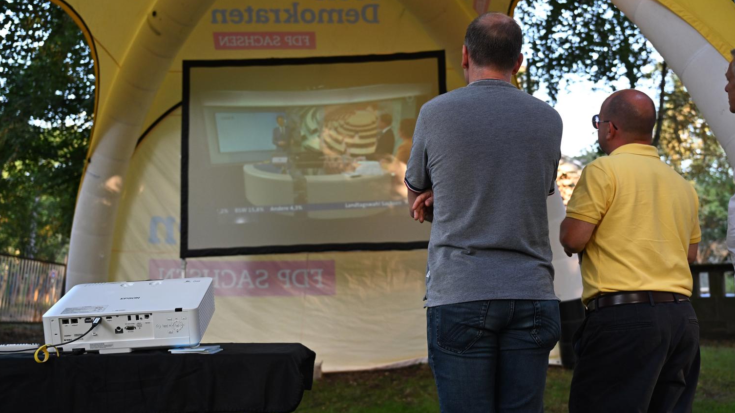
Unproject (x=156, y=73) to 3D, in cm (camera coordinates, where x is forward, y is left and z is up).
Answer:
(672, 192, 121)

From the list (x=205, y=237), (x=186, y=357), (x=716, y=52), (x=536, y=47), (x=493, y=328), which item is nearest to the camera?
(x=493, y=328)

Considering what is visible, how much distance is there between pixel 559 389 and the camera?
20.0 ft

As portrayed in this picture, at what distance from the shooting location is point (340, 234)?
7.37 meters

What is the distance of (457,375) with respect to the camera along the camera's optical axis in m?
1.88

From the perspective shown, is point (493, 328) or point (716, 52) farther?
point (716, 52)

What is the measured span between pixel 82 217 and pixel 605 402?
19.4 feet

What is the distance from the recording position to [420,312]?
7.62 meters

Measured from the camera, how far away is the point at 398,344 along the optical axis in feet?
24.8

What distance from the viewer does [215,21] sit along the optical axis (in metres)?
7.37

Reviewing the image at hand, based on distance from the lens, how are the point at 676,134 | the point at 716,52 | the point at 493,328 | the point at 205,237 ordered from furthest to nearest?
the point at 676,134, the point at 205,237, the point at 716,52, the point at 493,328

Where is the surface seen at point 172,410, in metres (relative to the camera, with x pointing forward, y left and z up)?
(2.43, 0.63, -0.66)

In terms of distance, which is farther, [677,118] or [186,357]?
[677,118]

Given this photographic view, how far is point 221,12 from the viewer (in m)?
7.35

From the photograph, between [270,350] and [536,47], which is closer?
[270,350]

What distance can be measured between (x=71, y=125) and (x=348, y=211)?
591cm

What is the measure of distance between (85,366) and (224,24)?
216 inches

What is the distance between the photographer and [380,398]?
6.13m

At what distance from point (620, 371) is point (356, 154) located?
17.8ft

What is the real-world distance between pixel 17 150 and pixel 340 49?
6.16 m

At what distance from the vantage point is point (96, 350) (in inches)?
99.6

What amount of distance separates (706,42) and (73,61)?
885 centimetres

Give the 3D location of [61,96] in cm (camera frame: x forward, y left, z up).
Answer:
(1066, 437, 157)
